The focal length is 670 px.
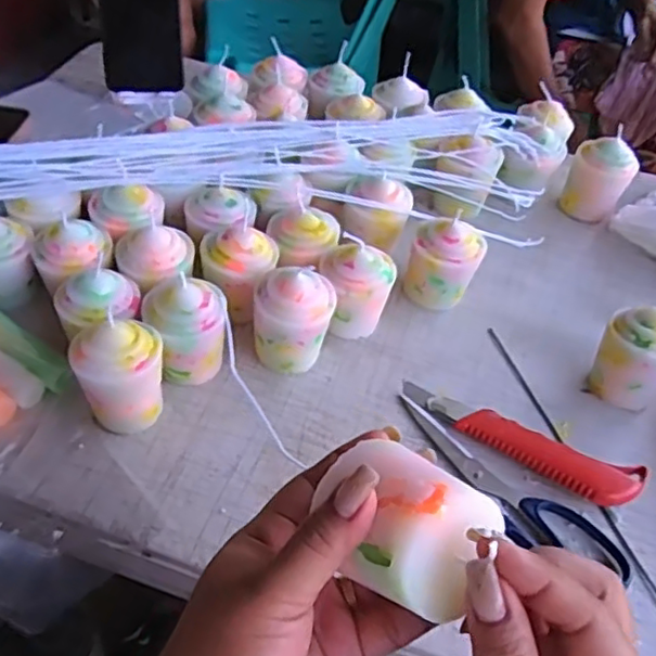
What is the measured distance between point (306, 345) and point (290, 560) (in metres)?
0.25

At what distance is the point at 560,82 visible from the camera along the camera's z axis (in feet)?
4.55

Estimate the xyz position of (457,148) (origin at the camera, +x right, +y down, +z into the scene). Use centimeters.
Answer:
(11.6, -16.2, 62.6)

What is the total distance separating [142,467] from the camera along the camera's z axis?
1.410ft

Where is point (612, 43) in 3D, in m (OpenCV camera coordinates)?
(0.561, -0.561, 1.400)

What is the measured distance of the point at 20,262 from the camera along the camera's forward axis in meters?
0.49

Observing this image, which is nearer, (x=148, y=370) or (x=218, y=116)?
(x=148, y=370)

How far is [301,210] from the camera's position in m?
0.53

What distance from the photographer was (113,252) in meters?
0.50

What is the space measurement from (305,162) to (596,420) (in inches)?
12.33

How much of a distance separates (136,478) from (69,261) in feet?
0.54

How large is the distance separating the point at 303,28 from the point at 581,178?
3.866 feet

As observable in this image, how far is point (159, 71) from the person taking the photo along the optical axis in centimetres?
67.1

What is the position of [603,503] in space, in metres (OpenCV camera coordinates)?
(0.178, 0.114, 0.442)

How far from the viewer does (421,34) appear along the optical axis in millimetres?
1723

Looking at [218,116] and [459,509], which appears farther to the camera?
[218,116]

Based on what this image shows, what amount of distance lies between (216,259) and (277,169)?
0.390 feet

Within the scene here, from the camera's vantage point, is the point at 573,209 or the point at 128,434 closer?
the point at 128,434

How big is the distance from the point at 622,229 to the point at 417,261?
0.24 meters

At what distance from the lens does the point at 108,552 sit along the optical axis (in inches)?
15.60

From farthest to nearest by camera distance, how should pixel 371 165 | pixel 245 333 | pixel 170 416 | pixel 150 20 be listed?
pixel 150 20 > pixel 371 165 > pixel 245 333 > pixel 170 416

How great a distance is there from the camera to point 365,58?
4.642 feet

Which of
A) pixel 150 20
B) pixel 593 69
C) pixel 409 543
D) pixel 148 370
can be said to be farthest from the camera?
pixel 593 69
